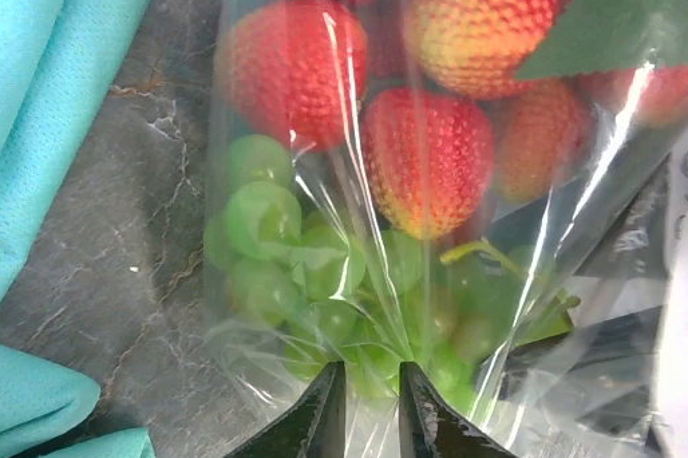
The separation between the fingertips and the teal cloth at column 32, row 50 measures 11 cm.
